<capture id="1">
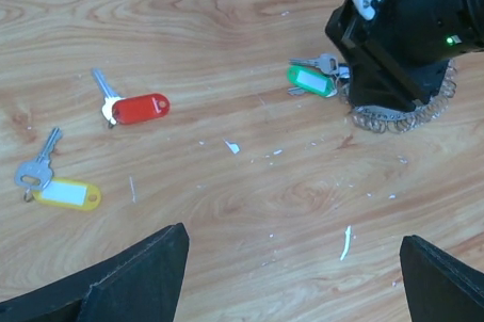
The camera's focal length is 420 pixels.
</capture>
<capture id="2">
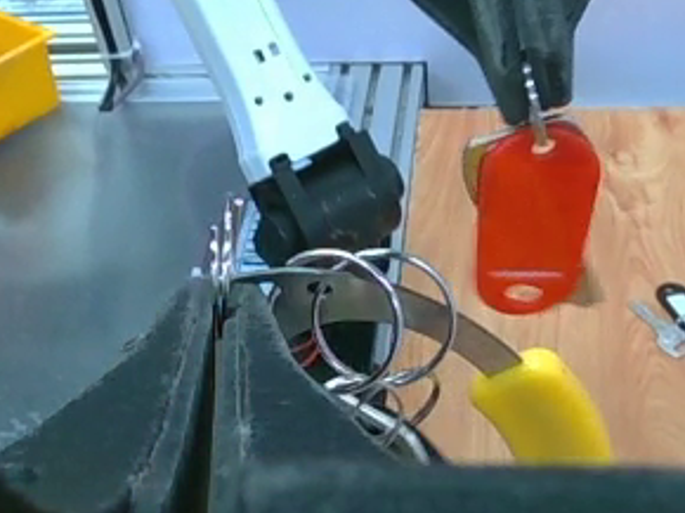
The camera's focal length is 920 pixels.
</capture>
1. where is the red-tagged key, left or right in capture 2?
right
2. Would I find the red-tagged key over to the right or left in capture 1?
left
